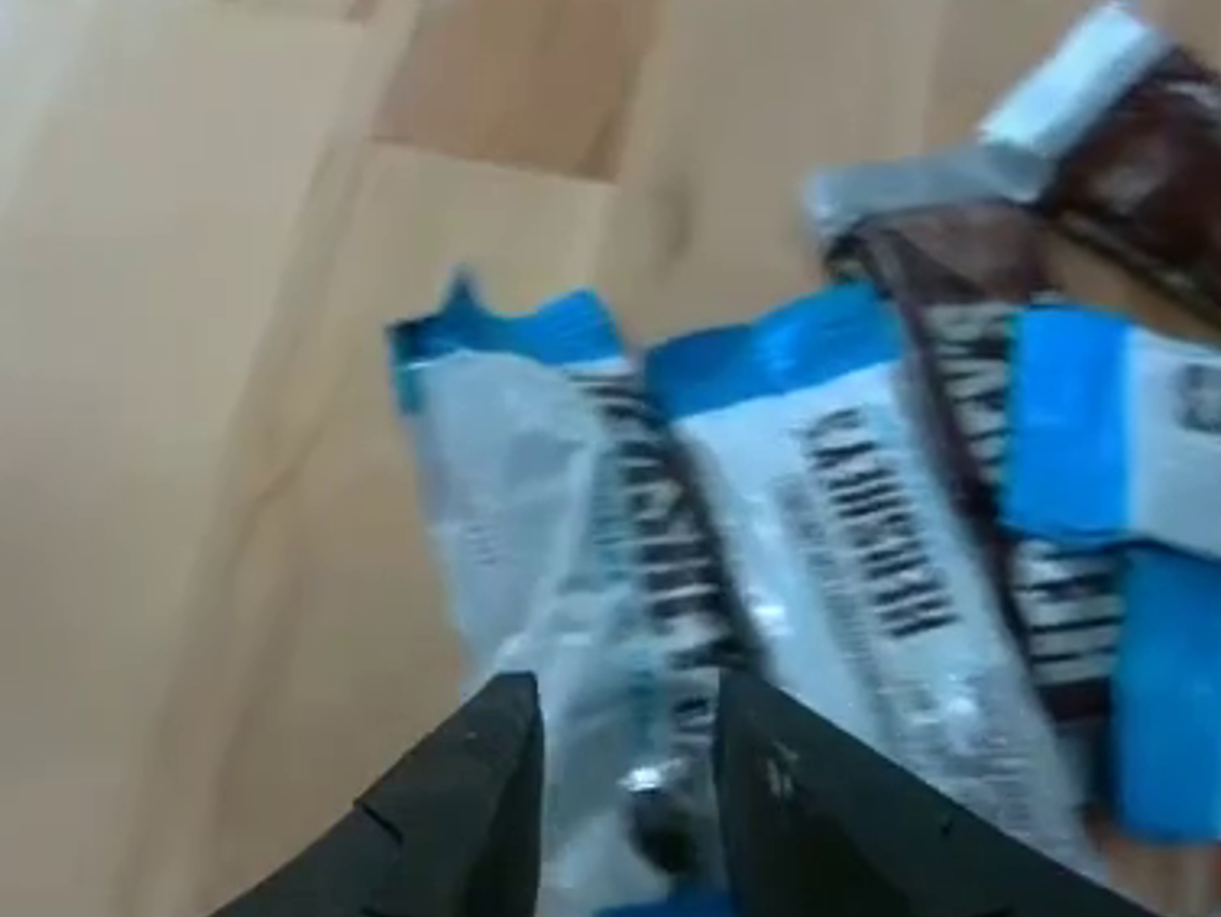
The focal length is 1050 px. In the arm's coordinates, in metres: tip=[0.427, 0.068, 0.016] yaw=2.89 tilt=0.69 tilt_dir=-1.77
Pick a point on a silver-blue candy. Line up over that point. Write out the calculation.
Silver-blue candy: pixel (558, 571)
Where the gripper would land: (639, 744)
Offset right in the picture: about -0.008 m
Offset up in the picture: about 0.021 m
Picture right, in the arm's axes = (cos(yaw), sin(yaw)) = (cos(2.89), sin(2.89)) = (-0.969, 0.249)
Picture up, in the arm's axes = (-sin(yaw), cos(yaw)) = (-0.249, -0.969)
Move = offset right * picture right + offset up * picture up = -0.008 * (-0.969, 0.249) + 0.021 * (-0.249, -0.969) = (0.003, -0.022) m
New position = tip + move = (0.427, 0.068) + (0.003, -0.022) = (0.430, 0.046) m
Length of the move = sqrt(0.003^2 + (-0.022)^2) = 0.022 m
Already lined up (within 0.02 m)? 0.022 >= 0.02, so no
